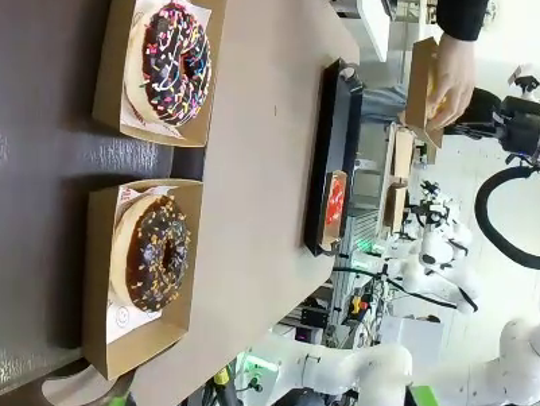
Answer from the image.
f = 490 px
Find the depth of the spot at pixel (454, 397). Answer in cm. Around 86.1 cm
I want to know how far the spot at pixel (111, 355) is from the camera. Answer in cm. Around 34.2 cm
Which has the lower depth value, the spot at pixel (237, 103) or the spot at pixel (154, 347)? The spot at pixel (154, 347)
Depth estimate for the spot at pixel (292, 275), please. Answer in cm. Around 88.7 cm
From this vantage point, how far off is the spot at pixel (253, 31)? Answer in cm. Around 57.3 cm
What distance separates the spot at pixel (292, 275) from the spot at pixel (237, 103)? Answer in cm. Around 41.9 cm
